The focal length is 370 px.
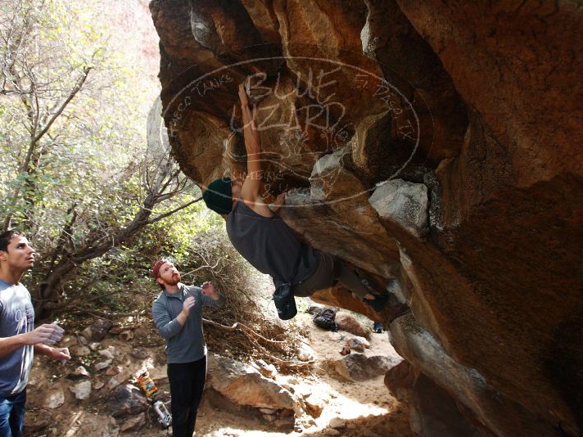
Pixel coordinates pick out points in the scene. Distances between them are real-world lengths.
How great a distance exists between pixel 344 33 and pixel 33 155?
4.77m

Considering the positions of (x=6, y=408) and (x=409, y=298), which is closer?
(x=6, y=408)

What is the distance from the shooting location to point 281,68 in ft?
11.1

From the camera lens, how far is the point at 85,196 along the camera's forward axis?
5.26m

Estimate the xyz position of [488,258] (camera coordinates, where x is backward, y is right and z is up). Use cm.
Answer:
(-211, 110, -22)

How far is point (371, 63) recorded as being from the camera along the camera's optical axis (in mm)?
2701

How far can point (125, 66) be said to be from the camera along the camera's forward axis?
662 cm

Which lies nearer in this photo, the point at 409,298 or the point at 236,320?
the point at 409,298

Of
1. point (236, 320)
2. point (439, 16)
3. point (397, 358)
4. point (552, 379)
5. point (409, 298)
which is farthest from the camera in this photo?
point (397, 358)

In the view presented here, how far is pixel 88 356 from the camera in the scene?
16.7ft

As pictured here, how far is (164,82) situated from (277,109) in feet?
4.09

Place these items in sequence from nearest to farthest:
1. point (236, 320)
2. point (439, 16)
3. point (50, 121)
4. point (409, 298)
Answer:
point (439, 16)
point (409, 298)
point (50, 121)
point (236, 320)

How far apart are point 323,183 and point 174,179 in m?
3.90

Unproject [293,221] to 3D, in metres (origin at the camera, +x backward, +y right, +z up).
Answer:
(-3.88, 0.02, -0.03)

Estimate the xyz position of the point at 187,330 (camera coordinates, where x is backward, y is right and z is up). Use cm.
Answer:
(-344, -95, -103)

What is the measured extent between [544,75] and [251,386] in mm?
5014

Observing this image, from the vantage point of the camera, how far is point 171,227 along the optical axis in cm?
657

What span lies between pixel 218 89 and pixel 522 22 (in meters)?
2.89

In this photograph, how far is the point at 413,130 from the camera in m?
2.43

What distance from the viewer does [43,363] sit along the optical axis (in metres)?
4.81

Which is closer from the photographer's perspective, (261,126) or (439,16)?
(439,16)

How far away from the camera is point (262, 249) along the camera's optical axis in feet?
10.0

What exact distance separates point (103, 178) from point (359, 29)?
464 cm
